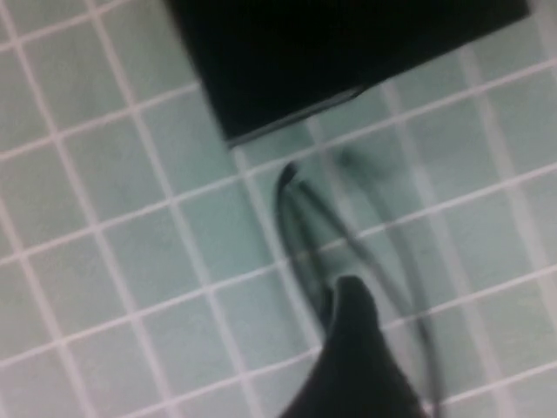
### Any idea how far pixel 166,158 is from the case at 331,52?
I get 9.3 cm.

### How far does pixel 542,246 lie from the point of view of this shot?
It's about 26.1 cm away.

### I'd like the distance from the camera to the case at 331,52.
Somewhere near 24.1 cm.

